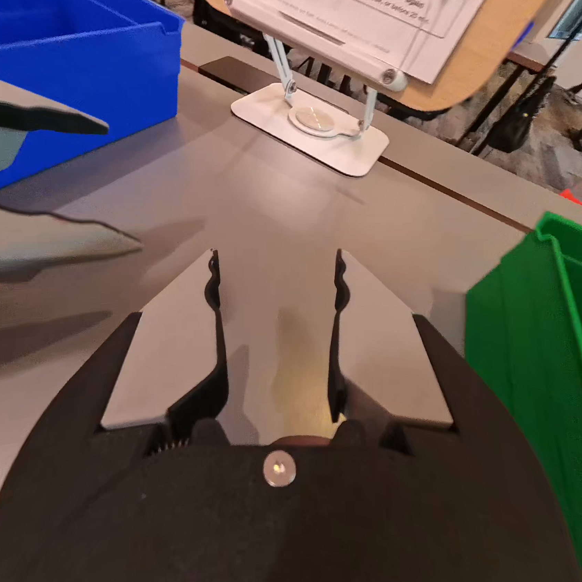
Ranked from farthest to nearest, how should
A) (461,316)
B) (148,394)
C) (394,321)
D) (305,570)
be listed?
(461,316) → (394,321) → (148,394) → (305,570)

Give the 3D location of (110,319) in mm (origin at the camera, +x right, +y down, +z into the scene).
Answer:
(-134, 21, 200)

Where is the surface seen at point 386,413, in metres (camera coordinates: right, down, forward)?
(0.021, 0.027, 0.065)

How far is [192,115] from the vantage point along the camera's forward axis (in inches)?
14.36

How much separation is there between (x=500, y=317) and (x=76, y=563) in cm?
28.0

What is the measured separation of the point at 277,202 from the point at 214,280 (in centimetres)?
22.9

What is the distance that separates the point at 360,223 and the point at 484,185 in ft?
0.915

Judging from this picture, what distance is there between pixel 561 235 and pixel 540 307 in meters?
0.090

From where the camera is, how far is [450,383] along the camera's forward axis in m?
0.073

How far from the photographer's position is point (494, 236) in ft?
1.261

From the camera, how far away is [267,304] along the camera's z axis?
24.0 centimetres

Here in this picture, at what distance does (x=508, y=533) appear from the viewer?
0.049 metres

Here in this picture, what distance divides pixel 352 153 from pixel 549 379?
35.5cm

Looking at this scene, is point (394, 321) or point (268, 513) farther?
point (394, 321)

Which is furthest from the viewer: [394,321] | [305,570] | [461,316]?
[461,316]

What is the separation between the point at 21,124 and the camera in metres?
0.137

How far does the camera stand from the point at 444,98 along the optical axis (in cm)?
26.5

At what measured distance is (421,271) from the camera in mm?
311

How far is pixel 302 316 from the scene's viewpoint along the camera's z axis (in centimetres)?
24.4

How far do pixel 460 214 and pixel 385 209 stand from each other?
4.74 inches

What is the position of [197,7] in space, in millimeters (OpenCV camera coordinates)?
(-719, -2176, 1986)

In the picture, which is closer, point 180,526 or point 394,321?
point 180,526
